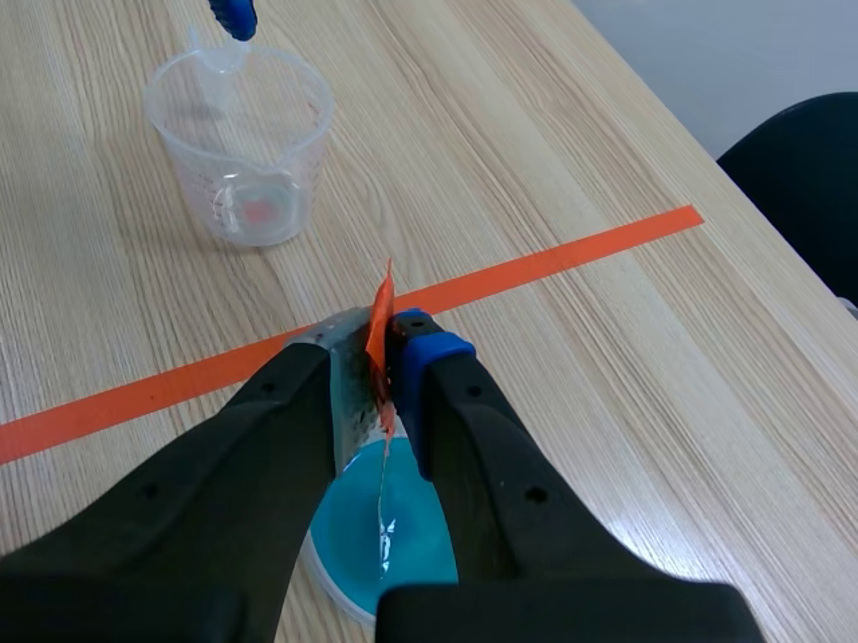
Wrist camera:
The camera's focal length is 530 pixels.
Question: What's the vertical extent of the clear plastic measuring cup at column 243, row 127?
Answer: 90 millimeters

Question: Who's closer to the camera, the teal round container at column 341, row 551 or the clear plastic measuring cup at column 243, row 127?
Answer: The teal round container

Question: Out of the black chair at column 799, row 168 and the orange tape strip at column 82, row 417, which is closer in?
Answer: The orange tape strip

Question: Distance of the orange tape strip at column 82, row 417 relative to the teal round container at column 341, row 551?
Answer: 149 millimeters

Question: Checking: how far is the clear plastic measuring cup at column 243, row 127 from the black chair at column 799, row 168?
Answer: 491 millimeters

